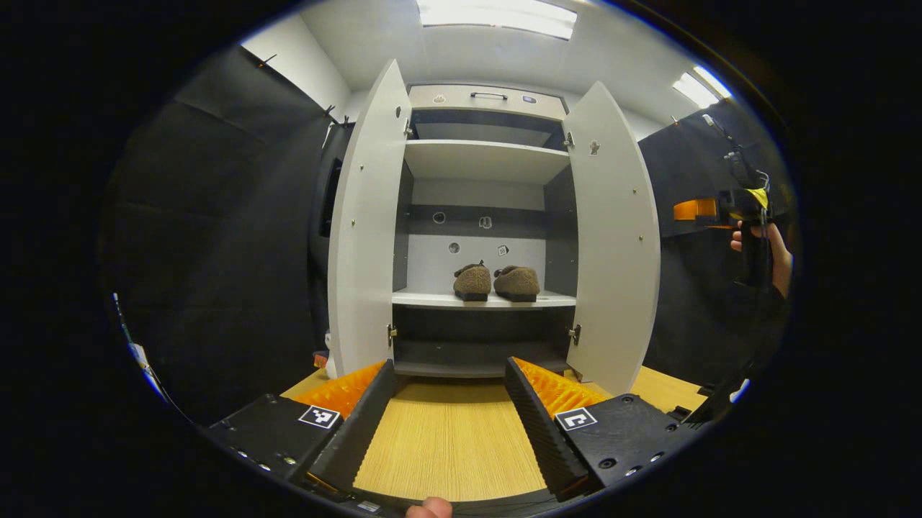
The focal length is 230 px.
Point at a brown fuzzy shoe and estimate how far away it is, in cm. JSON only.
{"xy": [472, 283], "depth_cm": 48.1}
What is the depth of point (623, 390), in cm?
28.0
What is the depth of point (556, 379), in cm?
10.4
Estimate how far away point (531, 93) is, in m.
0.52
